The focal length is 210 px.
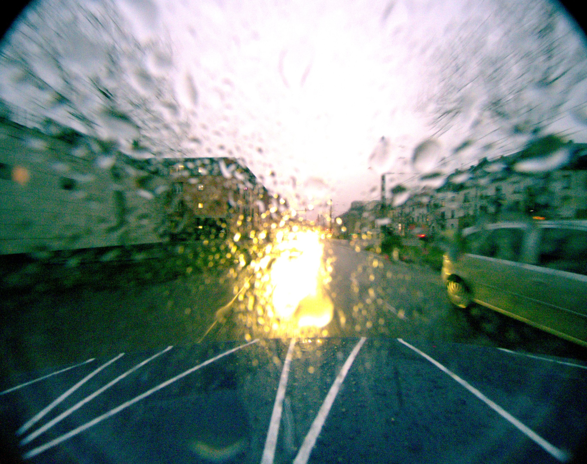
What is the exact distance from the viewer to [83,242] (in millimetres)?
11121

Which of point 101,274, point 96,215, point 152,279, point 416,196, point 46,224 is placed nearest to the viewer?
point 152,279

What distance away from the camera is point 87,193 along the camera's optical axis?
11317 millimetres

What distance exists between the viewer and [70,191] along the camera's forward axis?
10.5 m

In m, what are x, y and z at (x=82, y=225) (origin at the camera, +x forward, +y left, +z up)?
(11.08, 11.39, 0.48)

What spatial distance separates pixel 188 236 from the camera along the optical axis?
3115 cm

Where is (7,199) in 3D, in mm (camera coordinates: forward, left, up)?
(8278, 11550, 1376)

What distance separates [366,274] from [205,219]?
33.8 m

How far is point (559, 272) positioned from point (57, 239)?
16327 mm

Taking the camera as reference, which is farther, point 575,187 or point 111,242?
point 575,187

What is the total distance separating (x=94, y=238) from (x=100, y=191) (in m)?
2.79

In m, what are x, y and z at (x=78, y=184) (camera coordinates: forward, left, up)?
(10.90, 11.42, 2.61)

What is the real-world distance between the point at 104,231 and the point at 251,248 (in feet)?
29.7

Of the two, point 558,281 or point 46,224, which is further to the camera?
point 46,224

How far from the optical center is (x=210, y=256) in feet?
36.5

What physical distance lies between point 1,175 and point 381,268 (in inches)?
623

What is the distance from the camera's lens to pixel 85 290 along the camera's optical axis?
511 cm

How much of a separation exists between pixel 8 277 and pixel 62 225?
461 cm

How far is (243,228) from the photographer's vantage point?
133 feet

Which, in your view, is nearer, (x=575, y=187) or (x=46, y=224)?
(x=46, y=224)

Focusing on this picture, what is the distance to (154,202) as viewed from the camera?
1636 cm

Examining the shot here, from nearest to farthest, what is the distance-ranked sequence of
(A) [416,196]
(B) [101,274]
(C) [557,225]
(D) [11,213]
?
(B) [101,274] → (D) [11,213] → (C) [557,225] → (A) [416,196]

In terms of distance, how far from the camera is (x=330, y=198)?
39.8 m
